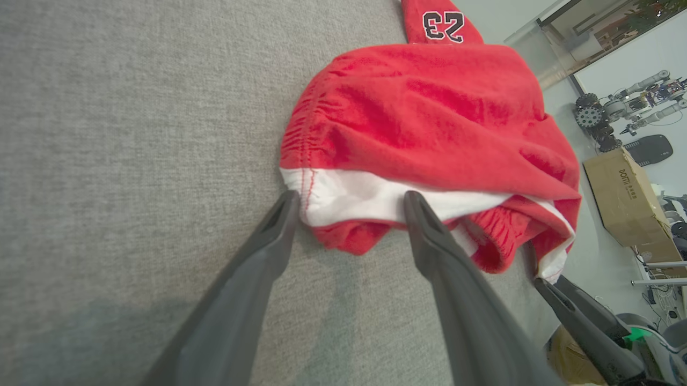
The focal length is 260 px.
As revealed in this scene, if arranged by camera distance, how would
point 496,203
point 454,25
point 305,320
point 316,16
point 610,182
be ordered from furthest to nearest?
point 610,182 → point 454,25 → point 316,16 → point 496,203 → point 305,320

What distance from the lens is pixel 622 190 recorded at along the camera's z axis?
5.601 feet

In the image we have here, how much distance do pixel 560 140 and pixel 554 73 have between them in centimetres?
359.2

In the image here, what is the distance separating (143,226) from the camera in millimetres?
85

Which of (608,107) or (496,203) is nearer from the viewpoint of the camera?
(496,203)

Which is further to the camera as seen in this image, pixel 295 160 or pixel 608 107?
pixel 608 107

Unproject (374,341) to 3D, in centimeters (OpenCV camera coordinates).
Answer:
(1.5, 7.4, 12.3)

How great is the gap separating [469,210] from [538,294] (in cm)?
18.2

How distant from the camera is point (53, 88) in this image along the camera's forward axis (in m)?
0.082

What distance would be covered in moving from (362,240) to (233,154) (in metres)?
0.064

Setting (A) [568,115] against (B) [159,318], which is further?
(A) [568,115]

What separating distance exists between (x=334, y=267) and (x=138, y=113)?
0.099 meters

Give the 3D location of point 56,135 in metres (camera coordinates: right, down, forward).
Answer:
(-0.092, -0.016, 0.079)

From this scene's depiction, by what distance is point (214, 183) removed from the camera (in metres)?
0.101

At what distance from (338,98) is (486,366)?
0.332 ft

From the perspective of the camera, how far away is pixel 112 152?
0.283 feet

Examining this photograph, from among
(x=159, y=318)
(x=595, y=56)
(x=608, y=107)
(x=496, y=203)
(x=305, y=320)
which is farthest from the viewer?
(x=595, y=56)

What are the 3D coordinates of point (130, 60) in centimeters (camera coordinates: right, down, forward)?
(-8.2, -4.8, 9.8)

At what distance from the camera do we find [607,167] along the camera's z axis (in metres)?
1.842

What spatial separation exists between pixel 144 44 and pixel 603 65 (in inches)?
171.96

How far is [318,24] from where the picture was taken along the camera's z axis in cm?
16.6

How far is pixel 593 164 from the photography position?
6.354 feet

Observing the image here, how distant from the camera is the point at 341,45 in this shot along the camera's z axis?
0.172 meters
